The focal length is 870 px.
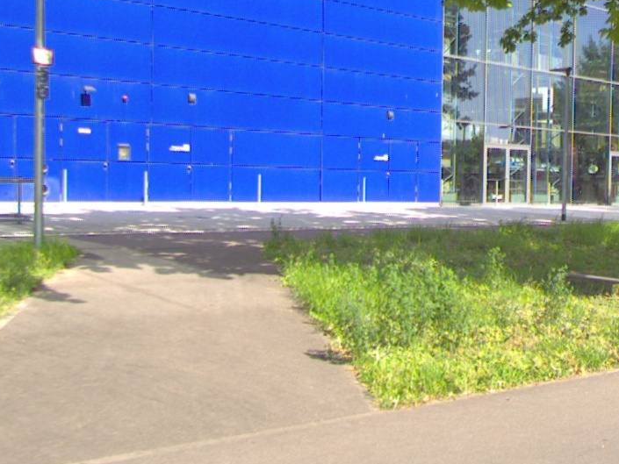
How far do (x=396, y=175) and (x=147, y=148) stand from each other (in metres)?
8.95

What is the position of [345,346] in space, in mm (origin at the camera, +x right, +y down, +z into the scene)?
(295, 862, 6868)

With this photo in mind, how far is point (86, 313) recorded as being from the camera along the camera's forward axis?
26.1 feet

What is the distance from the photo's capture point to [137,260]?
1117 cm

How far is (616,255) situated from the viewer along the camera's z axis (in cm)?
1503

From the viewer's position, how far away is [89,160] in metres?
23.3

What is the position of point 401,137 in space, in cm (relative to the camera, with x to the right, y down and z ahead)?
(318, -309, 2946)

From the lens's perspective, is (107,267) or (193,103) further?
(193,103)

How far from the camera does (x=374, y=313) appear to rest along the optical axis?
6633 millimetres

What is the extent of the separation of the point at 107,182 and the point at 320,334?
56.2 ft

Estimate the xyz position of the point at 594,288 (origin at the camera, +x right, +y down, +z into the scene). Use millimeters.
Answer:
(4090, 779, 12120)

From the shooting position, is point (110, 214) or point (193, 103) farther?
point (193, 103)

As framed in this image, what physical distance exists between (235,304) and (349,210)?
50.0 ft

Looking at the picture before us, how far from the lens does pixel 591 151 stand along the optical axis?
2278 inches

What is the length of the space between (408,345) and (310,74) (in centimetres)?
2102

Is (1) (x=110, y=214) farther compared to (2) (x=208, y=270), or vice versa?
(1) (x=110, y=214)

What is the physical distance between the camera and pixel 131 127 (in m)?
23.9

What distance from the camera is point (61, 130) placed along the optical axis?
2287 cm

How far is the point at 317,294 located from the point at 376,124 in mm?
20965

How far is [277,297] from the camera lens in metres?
9.15

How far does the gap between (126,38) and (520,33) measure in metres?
12.4

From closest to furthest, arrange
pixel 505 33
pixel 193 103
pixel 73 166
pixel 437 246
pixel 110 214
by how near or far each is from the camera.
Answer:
pixel 437 246
pixel 505 33
pixel 110 214
pixel 73 166
pixel 193 103

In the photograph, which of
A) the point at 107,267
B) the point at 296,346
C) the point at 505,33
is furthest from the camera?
the point at 505,33
